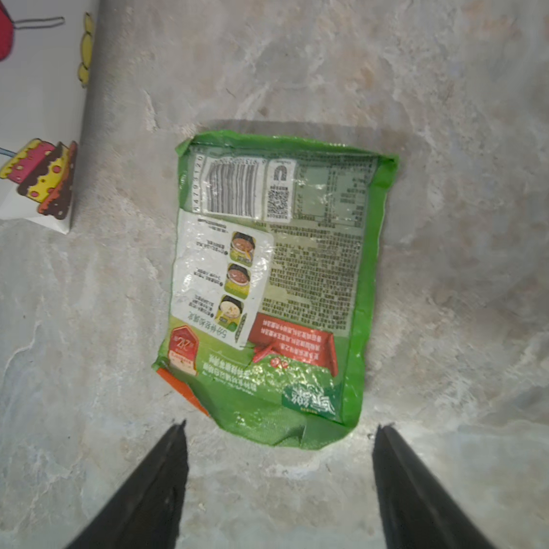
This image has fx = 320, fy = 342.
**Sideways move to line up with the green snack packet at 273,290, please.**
0.1 inches to the left

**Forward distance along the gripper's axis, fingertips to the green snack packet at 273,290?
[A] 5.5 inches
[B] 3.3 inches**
[B] 3.3 inches

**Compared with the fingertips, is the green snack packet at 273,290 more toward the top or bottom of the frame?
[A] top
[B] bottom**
[A] top

